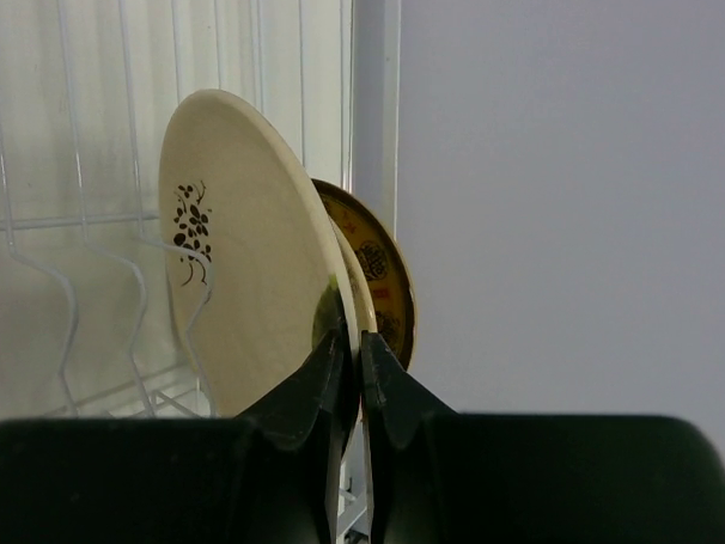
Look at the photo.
[request] What is the true 3D distance from the point at x=418, y=239 to the point at x=413, y=374, in meters?
[reply] 0.150 m
[request] Distance from the point at x=576, y=24 to the point at x=96, y=372, in meters?
[reply] 0.449 m
[request] Determine whether the point at x=576, y=24 is located at a distance greater than 0.6 m from the camera. Answer yes or no.
[reply] no
[request] So how far is the point at x=29, y=397 from the point at x=67, y=227, in meters?
[reply] 0.086 m
[request] Please report the distance between the lens and the point at x=29, y=397. Answer in meters.
[reply] 0.226 m
